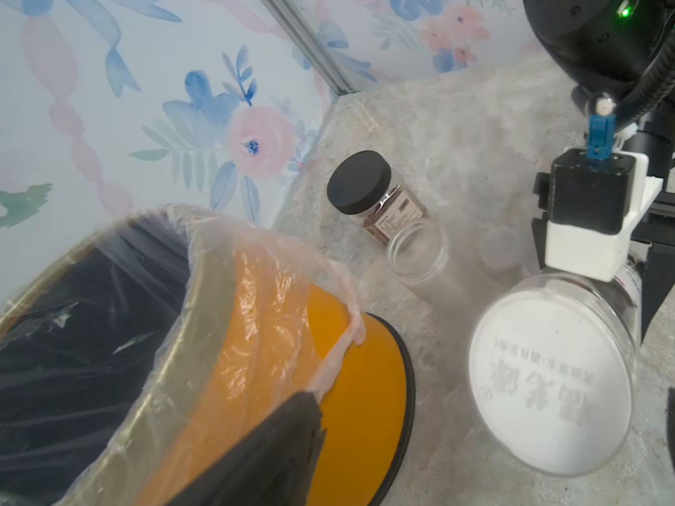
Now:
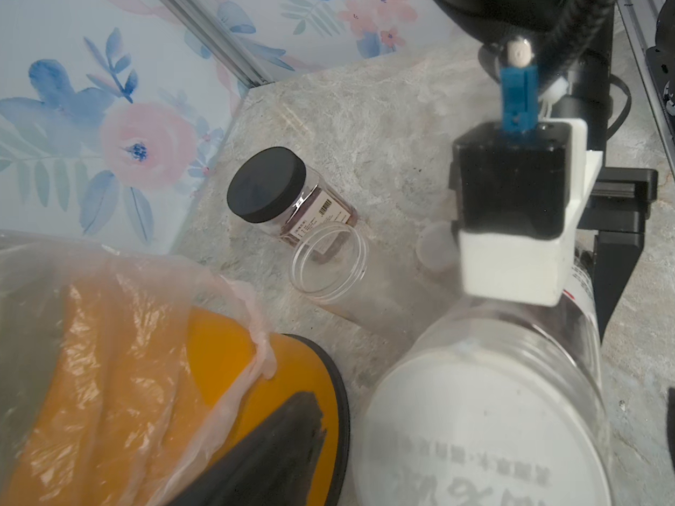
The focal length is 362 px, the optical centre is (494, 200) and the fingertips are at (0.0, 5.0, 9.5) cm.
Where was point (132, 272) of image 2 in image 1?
[275, 245]
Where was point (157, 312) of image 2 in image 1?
[290, 278]
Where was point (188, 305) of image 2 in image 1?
[308, 275]
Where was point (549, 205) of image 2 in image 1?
[612, 211]
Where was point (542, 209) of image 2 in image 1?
[608, 214]
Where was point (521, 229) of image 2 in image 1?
[592, 225]
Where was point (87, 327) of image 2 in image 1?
[250, 282]
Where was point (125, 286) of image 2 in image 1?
[271, 255]
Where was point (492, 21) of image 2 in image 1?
[588, 70]
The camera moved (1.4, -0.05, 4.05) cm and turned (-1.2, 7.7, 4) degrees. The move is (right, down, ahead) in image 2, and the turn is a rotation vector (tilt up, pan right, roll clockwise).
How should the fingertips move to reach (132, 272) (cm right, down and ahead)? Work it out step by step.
Match in image 1: (275, 245)
Lens distortion: small
With the camera's turn undone = (275, 245) rotated by (1.2, -7.7, -4) degrees = (207, 260)
Shift in x = 207 - 132 = 75 px
Pixels from centre = 207 - 494 = -287 px
Depth = (focal length × move right - pixels from centre × move ahead) / shift = (362 × 1.4 - (-287) × 4.05) / 75 = (506.8 - (-1162.35)) / 75 = 1669.15 / 75 = 22.3 cm
Right of the camera ≈ -22.4 cm
Down from the camera ≈ 4.1 cm
From the fingertips = (right, down, depth) - fingertips = (-22.4, 4.1, 22.3) - (0.0, 5.0, 9.5) = (-22.4, -0.9, 12.8) cm
Between the fingers? no
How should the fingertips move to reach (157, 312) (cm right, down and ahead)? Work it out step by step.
Match in image 1: (290, 278)
Lens distortion: small
With the camera's turn undone = (290, 278) rotated by (1.2, -7.7, -4) degrees = (228, 294)
Shift in x = 228 - 157 = 71 px
Pixels from centre = 228 - 494 = -266 px
Depth = (focal length × move right - pixels from centre × move ahead) / shift = (362 × 1.4 - (-266) × 4.05) / 71 = (506.8 - (-1077.3)) / 71 = 1584.1 / 71 = 22.3 cm
Right of the camera ≈ -20.8 cm
Down from the camera ≈ 6.5 cm
From the fingertips = (right, down, depth) - fingertips = (-20.8, 6.5, 22.3) - (0.0, 5.0, 9.5) = (-20.8, 1.5, 12.8) cm
Between the fingers? no
